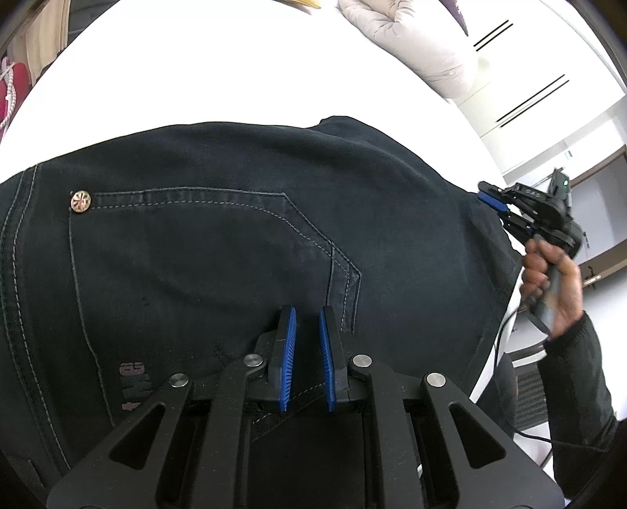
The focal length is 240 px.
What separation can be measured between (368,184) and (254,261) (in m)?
0.105

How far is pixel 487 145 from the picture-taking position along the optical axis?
185.8cm

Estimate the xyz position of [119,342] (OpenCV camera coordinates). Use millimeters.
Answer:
(-79, 37, 74)

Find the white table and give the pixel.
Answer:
(196, 78)

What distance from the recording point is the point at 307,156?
0.152 metres

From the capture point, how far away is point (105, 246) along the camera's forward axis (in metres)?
0.084

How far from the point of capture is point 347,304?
0.458ft

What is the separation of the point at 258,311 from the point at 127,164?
0.106 metres

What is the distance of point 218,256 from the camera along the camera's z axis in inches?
4.34

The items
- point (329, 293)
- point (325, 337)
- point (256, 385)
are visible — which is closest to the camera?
point (256, 385)

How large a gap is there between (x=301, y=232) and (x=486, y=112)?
115.69 inches

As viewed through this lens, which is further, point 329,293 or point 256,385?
point 329,293

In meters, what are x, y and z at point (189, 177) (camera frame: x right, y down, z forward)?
(-0.061, -0.040, 0.111)

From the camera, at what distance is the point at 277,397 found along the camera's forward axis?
0.217ft

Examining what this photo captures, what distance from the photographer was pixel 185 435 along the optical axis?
0.160 feet

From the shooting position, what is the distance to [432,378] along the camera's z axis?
0.220 feet
